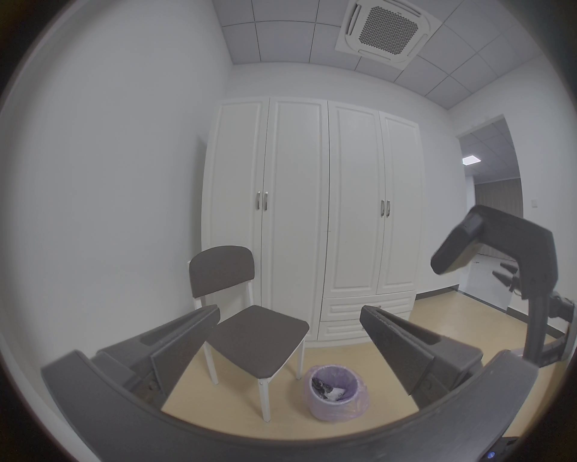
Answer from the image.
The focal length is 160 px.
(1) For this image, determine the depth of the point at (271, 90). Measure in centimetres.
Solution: 136.9 centimetres.
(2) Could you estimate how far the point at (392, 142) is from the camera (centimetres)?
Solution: 88.8 centimetres.
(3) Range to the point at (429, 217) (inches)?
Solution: 58.3 inches.
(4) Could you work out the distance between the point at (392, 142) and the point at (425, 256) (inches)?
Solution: 57.8 inches.
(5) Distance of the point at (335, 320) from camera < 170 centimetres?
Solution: Yes.
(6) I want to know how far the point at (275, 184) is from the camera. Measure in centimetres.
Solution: 90.4 centimetres.
